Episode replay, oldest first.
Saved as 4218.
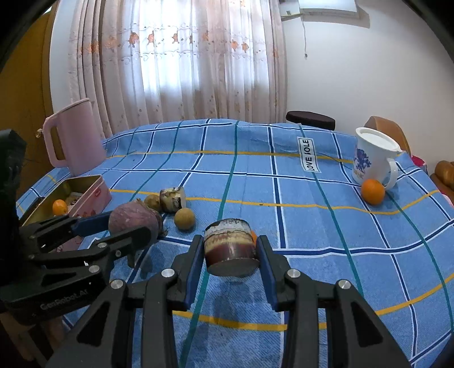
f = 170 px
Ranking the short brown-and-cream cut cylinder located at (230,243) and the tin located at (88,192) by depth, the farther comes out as the tin.
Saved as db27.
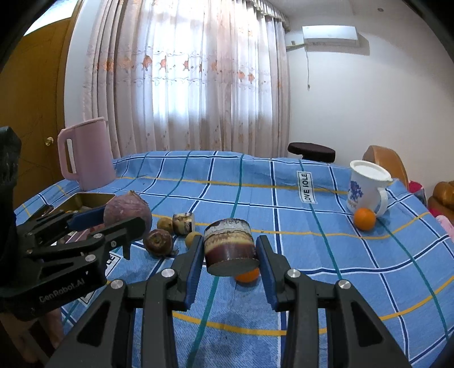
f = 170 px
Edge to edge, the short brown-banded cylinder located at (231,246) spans 3.2 centimeters.
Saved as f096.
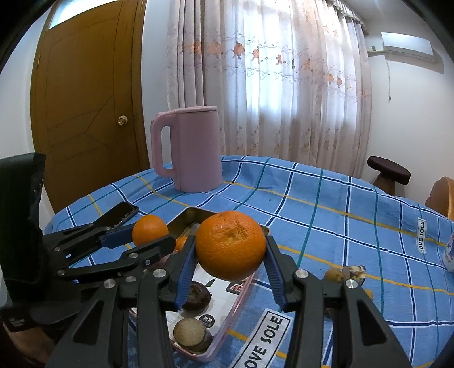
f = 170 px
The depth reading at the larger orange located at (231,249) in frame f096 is 9.3 centimeters.
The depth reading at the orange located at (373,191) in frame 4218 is 21.2 centimeters.
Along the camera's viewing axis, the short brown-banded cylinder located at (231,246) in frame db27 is 10.0 centimeters out.
